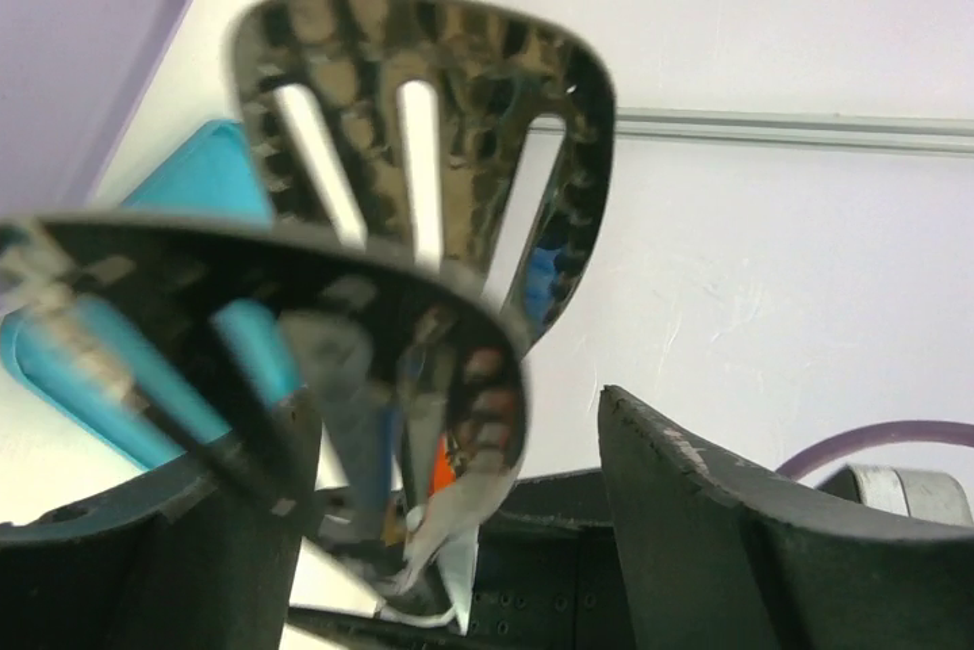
In image terms, is the purple tray at 15,75 left of the end effector?

yes

Please tell me the depth of the purple tray at 15,75 as seen from the camera. Report lengths in cm.

approximately 23.9 centimeters

